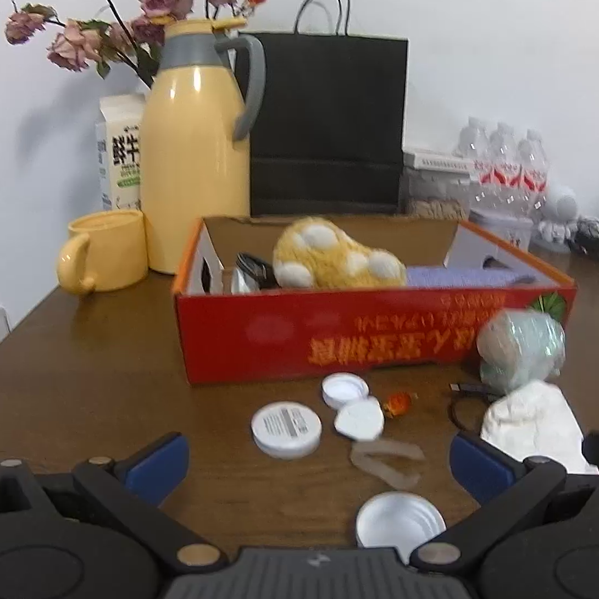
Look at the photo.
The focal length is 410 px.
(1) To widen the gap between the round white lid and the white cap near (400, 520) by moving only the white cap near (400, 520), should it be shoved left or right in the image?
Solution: Right.
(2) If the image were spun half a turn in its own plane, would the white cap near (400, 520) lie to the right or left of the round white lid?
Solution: Left.
